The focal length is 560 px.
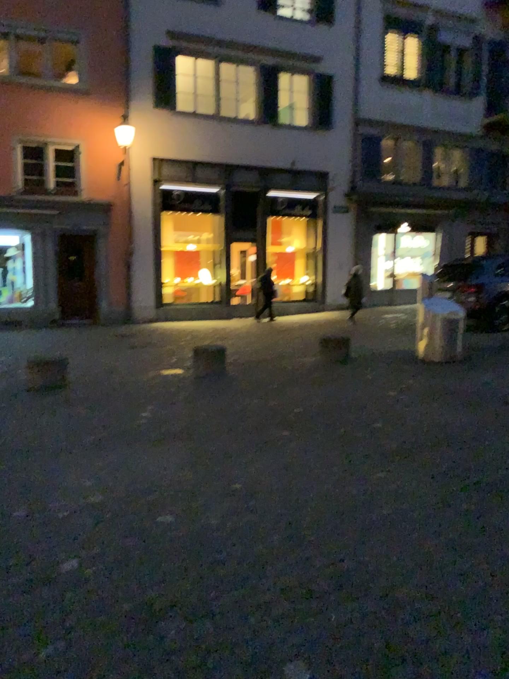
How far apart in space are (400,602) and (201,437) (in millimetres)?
2692

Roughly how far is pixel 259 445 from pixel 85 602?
231 cm

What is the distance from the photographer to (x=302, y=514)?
3.12 meters

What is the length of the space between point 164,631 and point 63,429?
10.5ft

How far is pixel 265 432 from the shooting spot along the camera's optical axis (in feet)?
15.9

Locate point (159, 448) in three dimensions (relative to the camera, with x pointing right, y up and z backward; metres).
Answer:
(-0.75, -0.92, -4.46)

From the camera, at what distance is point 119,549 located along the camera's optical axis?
2762mm

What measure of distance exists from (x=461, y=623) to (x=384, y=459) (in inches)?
78.8

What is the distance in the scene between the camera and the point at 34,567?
260cm

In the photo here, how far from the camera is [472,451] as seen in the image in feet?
13.6

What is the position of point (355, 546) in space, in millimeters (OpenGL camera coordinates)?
(495, -1041, -2729)

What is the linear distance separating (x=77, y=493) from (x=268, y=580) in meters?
1.61

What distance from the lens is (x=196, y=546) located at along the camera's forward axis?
277cm

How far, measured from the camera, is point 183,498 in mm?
3398

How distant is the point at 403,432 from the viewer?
15.6ft

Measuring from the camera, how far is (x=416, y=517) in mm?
3057

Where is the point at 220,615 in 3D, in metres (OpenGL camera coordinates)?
(-0.13, -1.10, -2.18)
